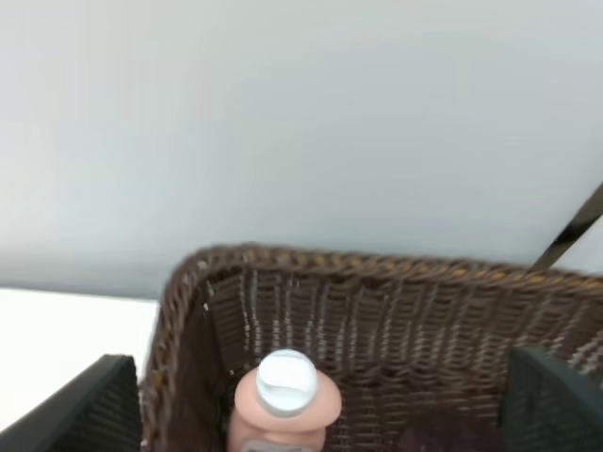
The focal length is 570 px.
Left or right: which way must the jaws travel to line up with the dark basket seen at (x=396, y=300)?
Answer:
right
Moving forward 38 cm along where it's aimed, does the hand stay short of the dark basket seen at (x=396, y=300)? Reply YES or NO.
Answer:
NO
